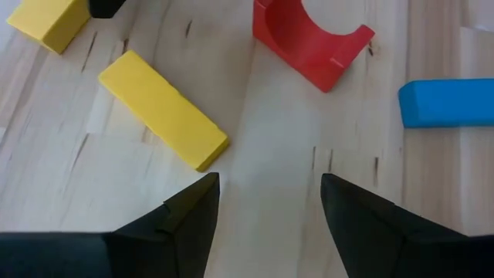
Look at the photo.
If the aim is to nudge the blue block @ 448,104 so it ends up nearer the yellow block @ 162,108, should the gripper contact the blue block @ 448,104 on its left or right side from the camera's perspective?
right
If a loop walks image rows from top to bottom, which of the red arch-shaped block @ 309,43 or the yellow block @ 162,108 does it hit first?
the red arch-shaped block
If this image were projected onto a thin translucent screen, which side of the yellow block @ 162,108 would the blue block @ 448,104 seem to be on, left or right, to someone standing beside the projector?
right
